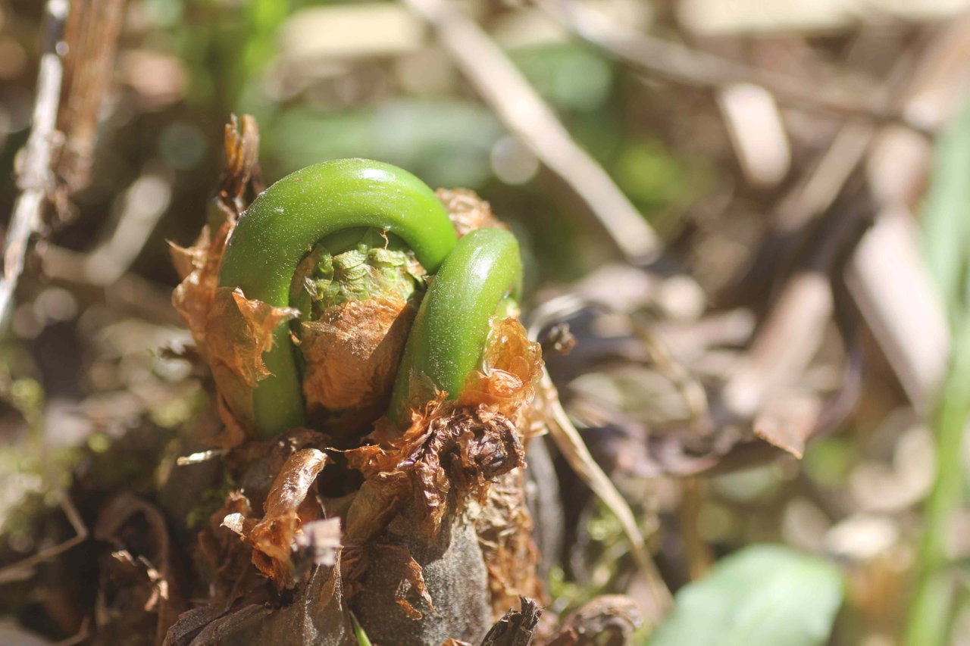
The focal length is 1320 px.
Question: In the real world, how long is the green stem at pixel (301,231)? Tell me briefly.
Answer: Around 1.4 inches, longest side.

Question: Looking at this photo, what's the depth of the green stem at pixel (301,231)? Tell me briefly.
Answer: Its depth is about 6.4 inches.

